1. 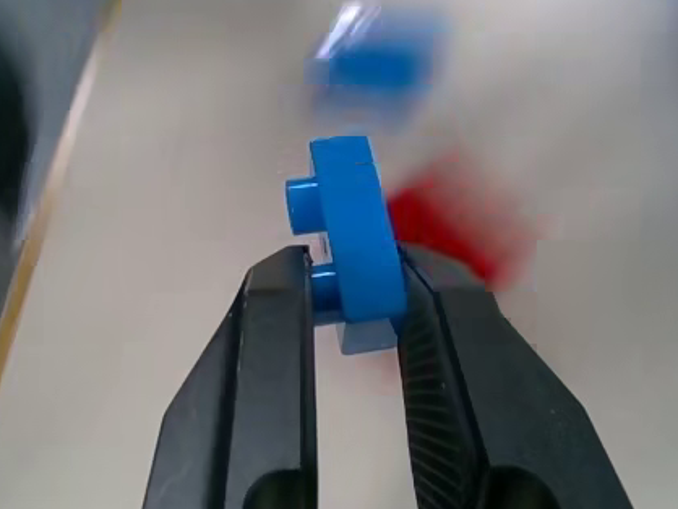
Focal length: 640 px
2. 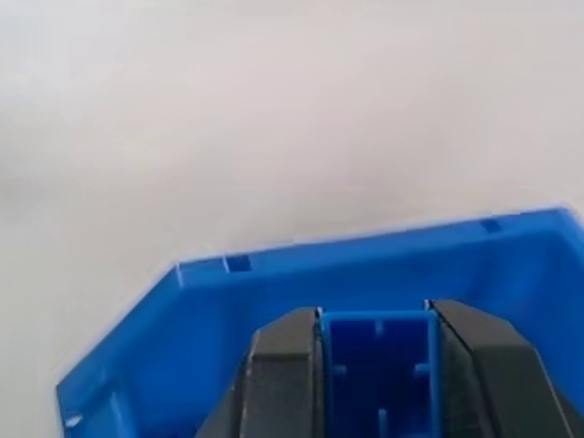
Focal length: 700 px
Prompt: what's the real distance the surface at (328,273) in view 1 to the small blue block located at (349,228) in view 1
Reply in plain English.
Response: The distance from the surface at (328,273) in view 1 to the small blue block located at (349,228) in view 1 is 0.007 meters.

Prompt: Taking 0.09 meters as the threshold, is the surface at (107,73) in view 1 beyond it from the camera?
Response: yes

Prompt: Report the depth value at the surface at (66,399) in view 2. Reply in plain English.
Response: The estimated depth of the surface at (66,399) in view 2 from the camera is 0.214 meters.

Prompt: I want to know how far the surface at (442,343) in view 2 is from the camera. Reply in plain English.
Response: From the lens, the surface at (442,343) in view 2 is about 0.086 meters away.

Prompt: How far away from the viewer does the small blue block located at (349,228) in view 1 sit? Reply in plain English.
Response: The distance between the lens and the small blue block located at (349,228) in view 1 is 0.094 meters.

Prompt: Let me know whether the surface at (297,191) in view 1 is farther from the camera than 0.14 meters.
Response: no

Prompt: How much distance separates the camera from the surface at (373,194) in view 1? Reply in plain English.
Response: The estimated depth of the surface at (373,194) in view 1 from the camera is 0.096 meters.

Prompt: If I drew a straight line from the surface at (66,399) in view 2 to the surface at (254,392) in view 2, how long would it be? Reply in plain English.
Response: Going straight from the surface at (66,399) in view 2 to the surface at (254,392) in view 2 covers 0.162 meters.

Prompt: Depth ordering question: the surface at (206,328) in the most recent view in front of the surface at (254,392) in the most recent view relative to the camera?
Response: no

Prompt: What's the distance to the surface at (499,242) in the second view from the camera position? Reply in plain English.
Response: The surface at (499,242) in the second view has a depth from the camera of 0.242 meters.

